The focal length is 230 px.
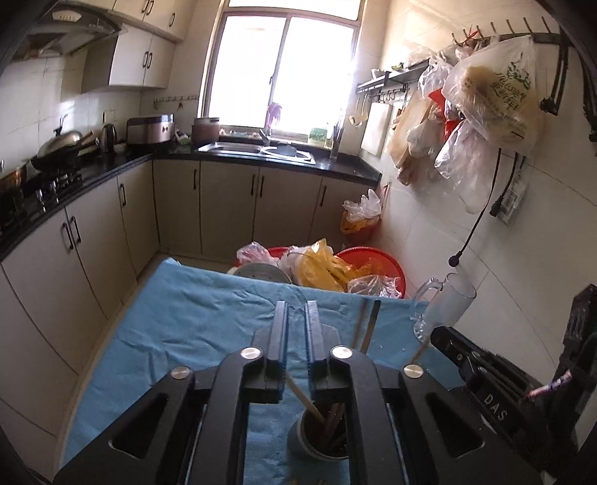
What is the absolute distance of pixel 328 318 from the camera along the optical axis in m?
0.45

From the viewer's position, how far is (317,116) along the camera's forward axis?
163.1 centimetres

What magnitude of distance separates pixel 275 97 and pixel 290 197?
93.8 cm

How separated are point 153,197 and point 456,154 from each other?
163.2cm

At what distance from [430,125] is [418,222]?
396mm

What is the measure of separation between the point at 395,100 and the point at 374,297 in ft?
3.83

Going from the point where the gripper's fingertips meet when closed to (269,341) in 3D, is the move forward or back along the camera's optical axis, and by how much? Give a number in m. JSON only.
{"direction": "back", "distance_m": 0.043}

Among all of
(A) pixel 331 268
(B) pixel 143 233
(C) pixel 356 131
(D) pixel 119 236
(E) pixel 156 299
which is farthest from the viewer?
(C) pixel 356 131

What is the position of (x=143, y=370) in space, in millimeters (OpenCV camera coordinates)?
(-238, 190, 260)

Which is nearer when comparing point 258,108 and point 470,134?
point 470,134

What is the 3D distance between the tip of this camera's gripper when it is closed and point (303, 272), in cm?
67.4

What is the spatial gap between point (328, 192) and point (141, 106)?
70.61 inches

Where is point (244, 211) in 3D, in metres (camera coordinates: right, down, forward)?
(-0.330, -0.231, 1.398)

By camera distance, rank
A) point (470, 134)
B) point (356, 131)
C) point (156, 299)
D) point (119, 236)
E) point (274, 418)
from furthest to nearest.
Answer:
point (356, 131) → point (119, 236) → point (470, 134) → point (156, 299) → point (274, 418)

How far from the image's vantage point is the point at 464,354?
0.401 feet

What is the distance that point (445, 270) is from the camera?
64.2 centimetres

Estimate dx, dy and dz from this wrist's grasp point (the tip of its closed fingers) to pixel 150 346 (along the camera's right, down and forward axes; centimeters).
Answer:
(-24.3, 12.8, 17.0)

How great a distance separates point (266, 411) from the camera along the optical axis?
26.6 centimetres

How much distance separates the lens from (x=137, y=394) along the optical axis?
0.22 meters

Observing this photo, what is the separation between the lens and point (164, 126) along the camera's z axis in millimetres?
1137

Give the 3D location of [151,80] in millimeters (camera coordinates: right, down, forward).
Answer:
(-1071, -1234, 1083)

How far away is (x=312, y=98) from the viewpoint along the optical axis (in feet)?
5.08

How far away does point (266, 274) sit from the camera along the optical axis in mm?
831

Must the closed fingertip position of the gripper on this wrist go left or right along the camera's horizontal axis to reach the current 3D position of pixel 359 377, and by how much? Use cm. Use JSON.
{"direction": "right", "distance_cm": 2.0}

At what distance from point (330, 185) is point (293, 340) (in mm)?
1080

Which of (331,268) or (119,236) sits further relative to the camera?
(119,236)

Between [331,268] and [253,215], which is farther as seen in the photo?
[253,215]
